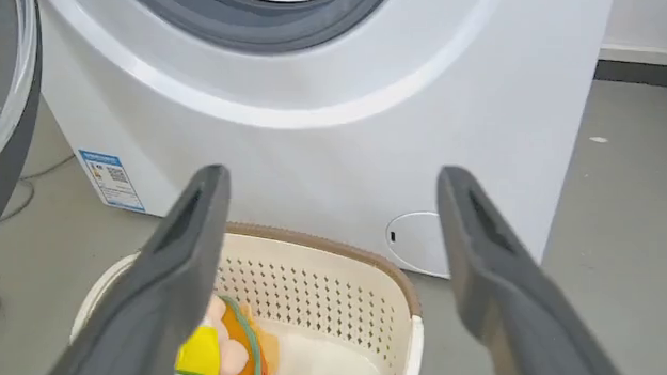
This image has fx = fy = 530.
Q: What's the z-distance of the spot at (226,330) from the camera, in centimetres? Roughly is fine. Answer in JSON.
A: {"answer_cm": 55}
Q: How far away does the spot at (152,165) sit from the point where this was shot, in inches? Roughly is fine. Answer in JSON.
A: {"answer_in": 27}
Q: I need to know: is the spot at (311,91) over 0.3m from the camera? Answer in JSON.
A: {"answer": true}
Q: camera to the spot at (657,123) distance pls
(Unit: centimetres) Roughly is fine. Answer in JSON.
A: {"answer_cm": 85}
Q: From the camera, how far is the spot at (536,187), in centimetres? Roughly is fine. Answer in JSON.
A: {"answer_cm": 50}
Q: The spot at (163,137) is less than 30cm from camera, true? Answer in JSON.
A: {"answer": false}
